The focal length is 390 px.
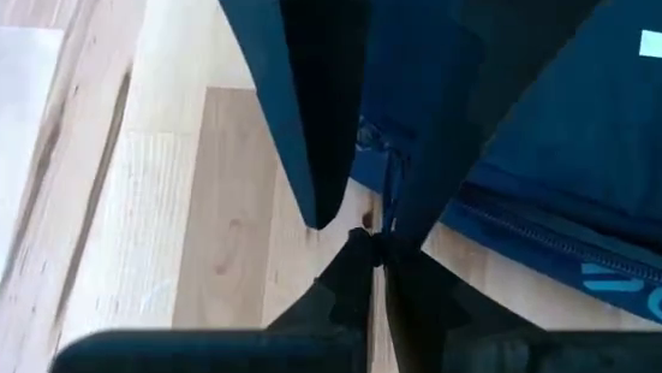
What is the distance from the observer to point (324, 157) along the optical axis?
0.084 metres

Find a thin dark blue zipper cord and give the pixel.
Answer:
(388, 178)

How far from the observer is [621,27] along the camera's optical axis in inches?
6.89

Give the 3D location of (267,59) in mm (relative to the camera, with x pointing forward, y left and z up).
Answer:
(71, 11, 23)

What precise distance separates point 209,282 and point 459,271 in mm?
126

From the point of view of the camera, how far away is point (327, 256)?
0.660ft

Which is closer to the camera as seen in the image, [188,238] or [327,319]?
[327,319]

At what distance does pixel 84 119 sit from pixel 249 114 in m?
0.091

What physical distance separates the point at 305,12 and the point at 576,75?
157 mm

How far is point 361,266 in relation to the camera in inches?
3.21

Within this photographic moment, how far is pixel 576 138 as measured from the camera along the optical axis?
0.550 ft

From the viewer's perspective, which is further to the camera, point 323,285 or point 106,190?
point 106,190

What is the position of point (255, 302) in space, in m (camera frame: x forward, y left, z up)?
(0.197, 0.038, -0.058)

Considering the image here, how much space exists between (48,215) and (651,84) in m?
0.301

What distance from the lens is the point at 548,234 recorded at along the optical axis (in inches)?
6.53

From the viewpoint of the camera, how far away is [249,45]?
2.81 inches

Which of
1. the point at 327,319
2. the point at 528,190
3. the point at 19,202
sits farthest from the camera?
the point at 19,202

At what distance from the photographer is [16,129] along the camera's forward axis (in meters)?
0.219
